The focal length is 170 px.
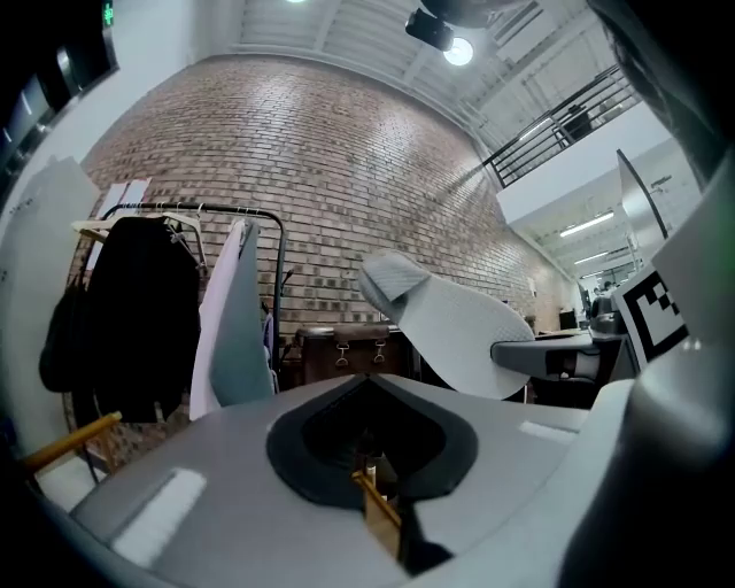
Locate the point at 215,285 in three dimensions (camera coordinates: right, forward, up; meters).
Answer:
(-0.360, 0.332, 0.013)

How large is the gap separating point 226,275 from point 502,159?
4.840 m

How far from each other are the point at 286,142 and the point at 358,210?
0.795 metres

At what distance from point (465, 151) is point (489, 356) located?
13.376ft

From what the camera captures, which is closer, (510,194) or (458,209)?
(458,209)

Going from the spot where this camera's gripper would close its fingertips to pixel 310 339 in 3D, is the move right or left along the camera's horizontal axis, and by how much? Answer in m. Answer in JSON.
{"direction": "left", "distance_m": 0.162}

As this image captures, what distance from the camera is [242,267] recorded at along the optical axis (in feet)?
1.192

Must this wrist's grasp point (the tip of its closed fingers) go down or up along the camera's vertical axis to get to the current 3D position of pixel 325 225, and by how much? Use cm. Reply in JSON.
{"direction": "up", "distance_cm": 44.0}

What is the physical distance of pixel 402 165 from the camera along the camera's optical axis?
145.6cm

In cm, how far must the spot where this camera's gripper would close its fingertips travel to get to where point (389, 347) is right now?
40.6

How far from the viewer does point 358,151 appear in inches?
49.67

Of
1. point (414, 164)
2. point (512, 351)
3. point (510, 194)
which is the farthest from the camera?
point (510, 194)

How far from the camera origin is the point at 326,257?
93.2cm

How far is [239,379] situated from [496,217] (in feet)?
10.600

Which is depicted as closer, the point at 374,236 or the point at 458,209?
the point at 374,236

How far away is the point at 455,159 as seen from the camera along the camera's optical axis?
7.021ft

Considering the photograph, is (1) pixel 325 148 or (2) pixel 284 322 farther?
(1) pixel 325 148

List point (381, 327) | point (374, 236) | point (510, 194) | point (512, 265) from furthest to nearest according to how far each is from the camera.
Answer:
point (510, 194) > point (512, 265) > point (374, 236) > point (381, 327)

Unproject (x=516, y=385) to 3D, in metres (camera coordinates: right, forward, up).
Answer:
(0.149, 0.130, -0.095)

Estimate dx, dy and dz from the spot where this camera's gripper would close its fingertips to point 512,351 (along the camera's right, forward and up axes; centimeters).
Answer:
(12.8, 2.0, -0.4)

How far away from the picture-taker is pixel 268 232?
0.827 metres

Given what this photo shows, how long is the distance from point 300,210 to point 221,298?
30.54 inches

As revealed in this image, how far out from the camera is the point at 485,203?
212.1cm

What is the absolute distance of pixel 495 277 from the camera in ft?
5.590

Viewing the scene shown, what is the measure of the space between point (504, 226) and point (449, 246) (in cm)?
182.7

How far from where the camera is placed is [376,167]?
128.9cm

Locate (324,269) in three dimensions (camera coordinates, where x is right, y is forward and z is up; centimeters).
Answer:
(-23.4, 91.3, 11.7)
